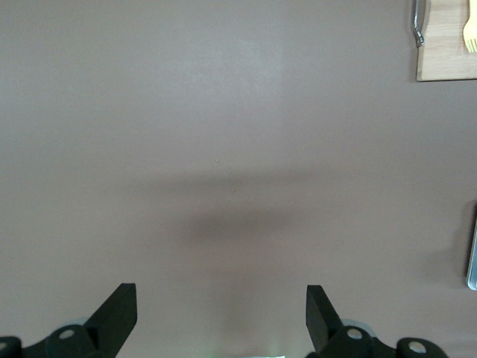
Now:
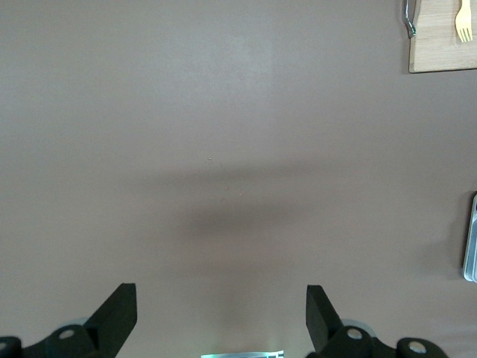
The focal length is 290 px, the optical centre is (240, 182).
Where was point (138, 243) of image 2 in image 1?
[142, 244]
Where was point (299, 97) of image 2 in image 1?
[307, 102]
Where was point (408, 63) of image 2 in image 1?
[415, 72]
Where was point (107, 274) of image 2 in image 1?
[110, 275]
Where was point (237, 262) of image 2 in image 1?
[241, 266]
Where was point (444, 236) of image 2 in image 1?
[448, 244]
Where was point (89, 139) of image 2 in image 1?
[97, 138]
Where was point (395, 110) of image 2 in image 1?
[402, 117]
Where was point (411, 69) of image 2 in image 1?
[419, 78]
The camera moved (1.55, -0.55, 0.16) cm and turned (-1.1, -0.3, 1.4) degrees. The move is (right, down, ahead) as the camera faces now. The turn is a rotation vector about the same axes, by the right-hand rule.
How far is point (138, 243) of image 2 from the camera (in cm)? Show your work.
Match in image 1: (142, 244)
Lens distortion: small
With the camera's turn undone = (142, 244) rotated by (1.1, 0.3, -1.4) degrees = (146, 240)
Parallax in x = 146 - 138 = 8 px, too small to triangulate
Depth by eye: about 60.3 cm
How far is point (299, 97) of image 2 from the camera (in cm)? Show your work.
Match in image 1: (307, 102)
Lens distortion: small
With the camera's turn undone = (307, 102) rotated by (1.1, 0.3, -1.4) degrees = (307, 94)
Parallax in x = 307 - 299 = 8 px, too small to triangulate
Depth by eye: about 53.3 cm
